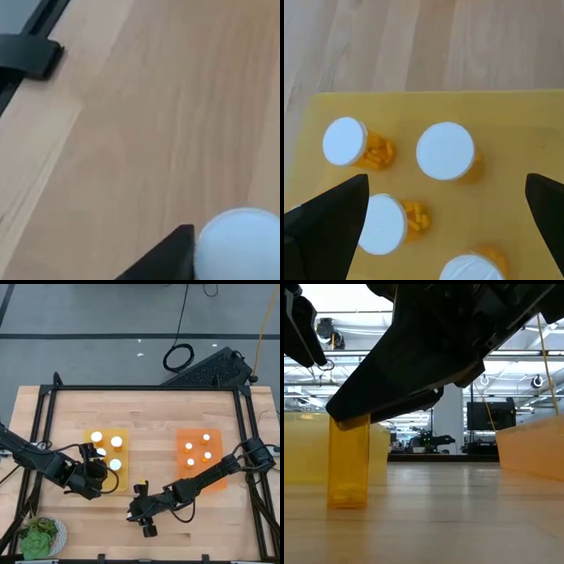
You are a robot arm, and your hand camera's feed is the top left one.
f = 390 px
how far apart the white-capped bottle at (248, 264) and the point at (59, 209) 0.113 m.
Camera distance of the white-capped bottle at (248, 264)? 0.084 m.
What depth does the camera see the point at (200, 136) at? 0.184 m.
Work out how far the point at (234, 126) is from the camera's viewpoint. 0.182 m.
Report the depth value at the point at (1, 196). 0.192 m.
